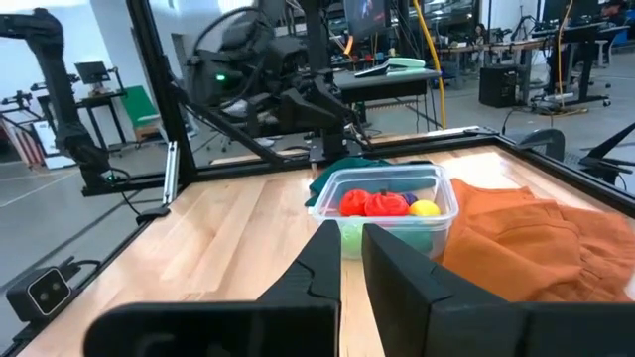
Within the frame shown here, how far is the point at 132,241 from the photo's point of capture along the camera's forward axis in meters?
0.548

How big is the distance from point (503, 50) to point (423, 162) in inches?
176.66

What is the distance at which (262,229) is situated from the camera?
0.519 m

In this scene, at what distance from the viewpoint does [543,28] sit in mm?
3936

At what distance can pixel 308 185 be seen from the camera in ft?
2.175

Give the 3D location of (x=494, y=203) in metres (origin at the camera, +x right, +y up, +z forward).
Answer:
(0.260, -0.032, 0.468)

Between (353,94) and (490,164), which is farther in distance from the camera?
(353,94)

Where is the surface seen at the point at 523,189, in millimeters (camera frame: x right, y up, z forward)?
(332, -13, 514)

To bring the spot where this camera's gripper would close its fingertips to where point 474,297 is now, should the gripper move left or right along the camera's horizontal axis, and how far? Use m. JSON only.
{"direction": "right", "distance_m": 0.020}

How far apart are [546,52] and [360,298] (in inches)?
192.31

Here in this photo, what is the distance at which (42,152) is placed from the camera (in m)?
4.201

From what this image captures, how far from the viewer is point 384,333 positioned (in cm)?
8.6

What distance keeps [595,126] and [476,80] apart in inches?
81.40

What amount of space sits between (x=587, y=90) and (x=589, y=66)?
40.3 cm

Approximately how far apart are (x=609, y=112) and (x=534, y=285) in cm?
449.5

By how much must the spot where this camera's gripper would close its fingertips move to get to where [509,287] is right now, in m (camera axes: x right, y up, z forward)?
(0.151, -0.069, 0.158)

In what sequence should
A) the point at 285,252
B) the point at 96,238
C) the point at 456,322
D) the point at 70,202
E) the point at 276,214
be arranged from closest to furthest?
1. the point at 456,322
2. the point at 285,252
3. the point at 276,214
4. the point at 96,238
5. the point at 70,202

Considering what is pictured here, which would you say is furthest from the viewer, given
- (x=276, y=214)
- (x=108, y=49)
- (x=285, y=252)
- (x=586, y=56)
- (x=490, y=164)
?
(x=108, y=49)

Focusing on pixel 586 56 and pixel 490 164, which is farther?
pixel 586 56

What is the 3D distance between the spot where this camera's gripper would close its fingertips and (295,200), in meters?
0.497

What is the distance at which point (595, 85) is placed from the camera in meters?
4.266

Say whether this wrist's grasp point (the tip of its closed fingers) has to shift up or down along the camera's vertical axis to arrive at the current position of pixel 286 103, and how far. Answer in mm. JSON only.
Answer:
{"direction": "up", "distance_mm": 128}

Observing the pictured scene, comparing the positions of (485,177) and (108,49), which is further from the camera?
(108,49)

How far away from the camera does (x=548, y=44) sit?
3826 mm

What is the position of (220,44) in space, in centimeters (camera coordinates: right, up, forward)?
(-14.5, 21.1, 49.4)

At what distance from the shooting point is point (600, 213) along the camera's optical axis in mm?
404
